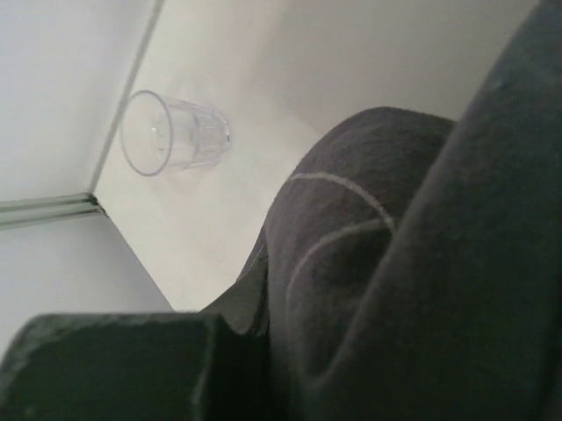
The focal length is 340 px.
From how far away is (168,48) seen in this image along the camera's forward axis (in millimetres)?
433

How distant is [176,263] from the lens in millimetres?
481

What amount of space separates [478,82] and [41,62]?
0.476m

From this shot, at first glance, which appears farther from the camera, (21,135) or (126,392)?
(21,135)

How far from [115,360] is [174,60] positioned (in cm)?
46.4

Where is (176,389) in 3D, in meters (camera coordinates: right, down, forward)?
(-0.009, 0.016, 0.030)

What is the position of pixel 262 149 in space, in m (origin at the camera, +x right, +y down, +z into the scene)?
(-0.023, -0.067, 0.372)

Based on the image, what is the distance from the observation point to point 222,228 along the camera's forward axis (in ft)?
1.382

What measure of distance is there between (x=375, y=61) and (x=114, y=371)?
31.3 centimetres

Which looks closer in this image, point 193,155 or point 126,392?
point 126,392

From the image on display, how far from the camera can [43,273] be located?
494 mm

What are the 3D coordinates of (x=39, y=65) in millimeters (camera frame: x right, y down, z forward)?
(-299, -178, 413)

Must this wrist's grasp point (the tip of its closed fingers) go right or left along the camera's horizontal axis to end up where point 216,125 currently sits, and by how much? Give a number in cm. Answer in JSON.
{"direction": "left", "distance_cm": 7.2}

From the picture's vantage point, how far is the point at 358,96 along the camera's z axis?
12.02 inches

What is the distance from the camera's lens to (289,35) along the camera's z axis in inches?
13.20

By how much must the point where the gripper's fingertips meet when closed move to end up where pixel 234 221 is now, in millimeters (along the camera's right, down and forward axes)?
(-56, -6, 259)

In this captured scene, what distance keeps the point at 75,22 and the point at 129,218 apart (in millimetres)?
270

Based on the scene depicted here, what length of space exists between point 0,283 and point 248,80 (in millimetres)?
426

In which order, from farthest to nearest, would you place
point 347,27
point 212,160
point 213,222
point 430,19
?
point 213,222, point 212,160, point 347,27, point 430,19

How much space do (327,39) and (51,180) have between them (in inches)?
19.14

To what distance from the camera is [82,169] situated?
1.878 feet

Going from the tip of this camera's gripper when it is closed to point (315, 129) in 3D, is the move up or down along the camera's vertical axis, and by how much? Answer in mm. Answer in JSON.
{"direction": "up", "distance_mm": 98}

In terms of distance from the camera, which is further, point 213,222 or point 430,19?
point 213,222

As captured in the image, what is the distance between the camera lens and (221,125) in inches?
15.18

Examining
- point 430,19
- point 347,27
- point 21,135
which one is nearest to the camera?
point 430,19

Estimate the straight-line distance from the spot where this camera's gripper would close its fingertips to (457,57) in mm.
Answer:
220

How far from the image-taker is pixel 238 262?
0.415 m
